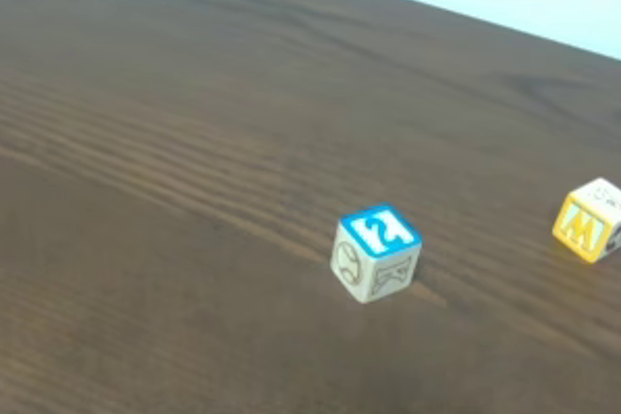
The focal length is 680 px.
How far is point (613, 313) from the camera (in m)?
0.340
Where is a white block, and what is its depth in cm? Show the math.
Pixel: (599, 215)
Edges: (575, 250), (616, 188)
Size in the image = sqrt((616 - 575)^2 + (250 - 188)^2) = 74 px
Physical size ≈ 4.0 cm
Depth = focal length * physical size / size in the image = 680 * 4.0 / 74 = 36.8 cm
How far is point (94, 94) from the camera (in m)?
0.408
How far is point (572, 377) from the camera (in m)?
0.305
